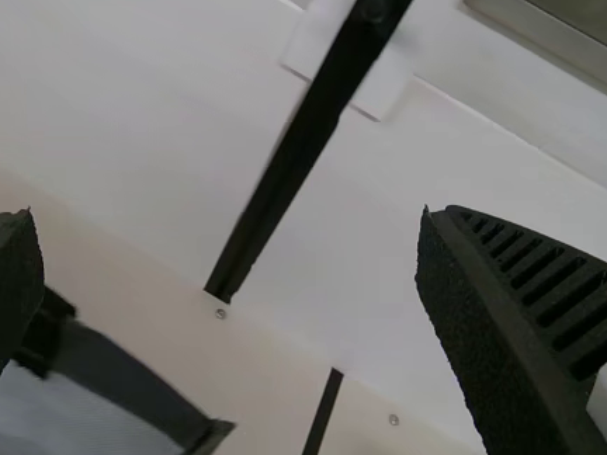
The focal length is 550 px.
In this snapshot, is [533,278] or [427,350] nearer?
[533,278]

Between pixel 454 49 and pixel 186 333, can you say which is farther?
pixel 186 333

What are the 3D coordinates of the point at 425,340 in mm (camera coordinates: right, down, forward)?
(138, 128, 650)

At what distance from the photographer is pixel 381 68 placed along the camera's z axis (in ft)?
1.48

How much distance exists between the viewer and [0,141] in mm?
680

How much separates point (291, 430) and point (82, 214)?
0.38 metres

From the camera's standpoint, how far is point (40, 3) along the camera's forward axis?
52.9cm

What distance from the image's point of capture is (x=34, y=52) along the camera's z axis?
570mm

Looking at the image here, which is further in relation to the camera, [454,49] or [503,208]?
[454,49]

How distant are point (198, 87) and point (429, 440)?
0.53 meters

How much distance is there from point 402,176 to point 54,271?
16.83 inches

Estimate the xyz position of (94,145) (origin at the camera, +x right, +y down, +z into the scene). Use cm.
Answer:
(-24.4, -9.6, 62.8)

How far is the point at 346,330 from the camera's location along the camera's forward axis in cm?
68.4

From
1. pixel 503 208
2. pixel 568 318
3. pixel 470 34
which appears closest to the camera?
pixel 568 318

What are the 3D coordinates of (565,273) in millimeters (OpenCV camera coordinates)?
(41, 7, 90)

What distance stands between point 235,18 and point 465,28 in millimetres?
255

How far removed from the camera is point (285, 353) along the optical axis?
72.1cm

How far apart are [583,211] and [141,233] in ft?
1.63

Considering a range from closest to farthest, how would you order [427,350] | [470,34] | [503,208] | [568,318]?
1. [568,318]
2. [503,208]
3. [470,34]
4. [427,350]

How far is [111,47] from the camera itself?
1.750 feet

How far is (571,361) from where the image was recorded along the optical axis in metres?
0.07

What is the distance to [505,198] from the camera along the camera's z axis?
50.1 centimetres

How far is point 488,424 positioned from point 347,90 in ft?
1.36
